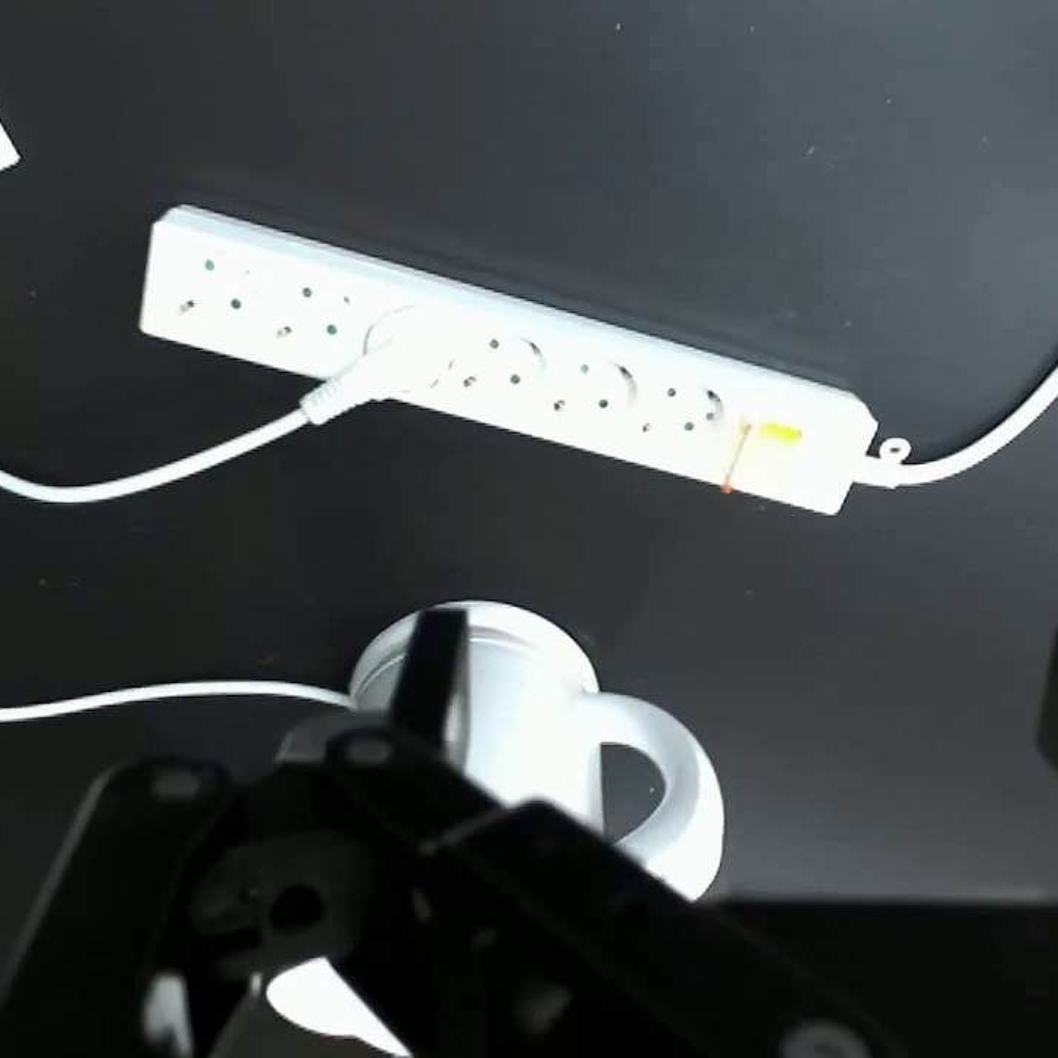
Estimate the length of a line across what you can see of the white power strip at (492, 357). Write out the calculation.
Actual size ~ 32.4 cm
Opposite edges: (147, 264), (861, 457)
Size in the image = sqrt((861 - 147)**2 + (457 - 264)**2) = 740 px
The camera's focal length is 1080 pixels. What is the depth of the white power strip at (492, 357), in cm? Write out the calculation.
Distance = focal length * actual size / size in the image = 1080 * 32.4 / 740 = 47.3 cm
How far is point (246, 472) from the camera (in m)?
0.529
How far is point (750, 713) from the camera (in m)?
0.609
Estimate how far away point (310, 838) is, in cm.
11.1
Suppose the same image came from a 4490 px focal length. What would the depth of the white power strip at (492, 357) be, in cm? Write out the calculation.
Distance = focal length * actual size / size in the image = 4490 * 32.4 / 740 = 196.6 cm
